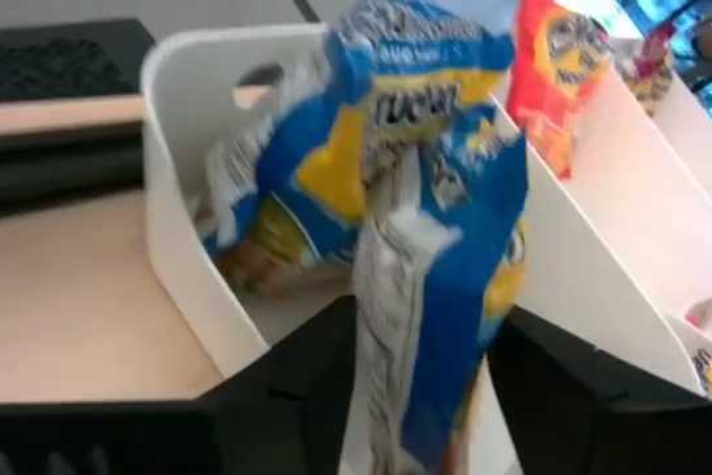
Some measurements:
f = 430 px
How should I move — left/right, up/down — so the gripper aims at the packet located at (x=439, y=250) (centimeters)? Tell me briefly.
Just 0.2 cm to the right and 2.5 cm up.
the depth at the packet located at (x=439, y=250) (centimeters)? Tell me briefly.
It's 8.5 cm away.
